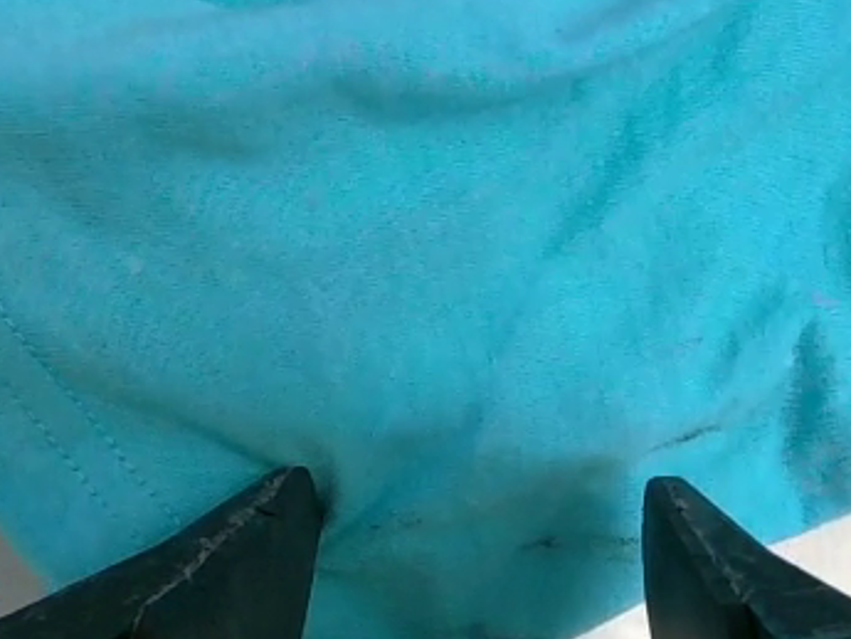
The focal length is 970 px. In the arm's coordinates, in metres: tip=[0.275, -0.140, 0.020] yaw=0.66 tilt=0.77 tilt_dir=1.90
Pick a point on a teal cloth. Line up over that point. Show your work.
Teal cloth: pixel (494, 156)
Going straight down, the gripper lands at: (471, 495)
Gap right in the image ≈ 0.004 m
Gap up in the image ≈ 0.051 m
Image right, in the arm's axes = (cos(yaw), sin(yaw)) = (cos(0.66), sin(0.66)) = (0.790, 0.613)
Image up, in the arm's axes = (-sin(yaw), cos(yaw)) = (-0.613, 0.790)
Move = gap right × image right + gap up × image up = 0.004 × (0.790, 0.613) + 0.051 × (-0.613, 0.790) = (-0.028, 0.043) m
Target = tip + move = (0.275, -0.140) + (-0.028, 0.043) = (0.247, -0.097) m
Distance to move = √((-0.028)² + 0.043²) = 0.051 m
Already lined up (within 0.02 m)? 0.051 ≥ 0.02, so no
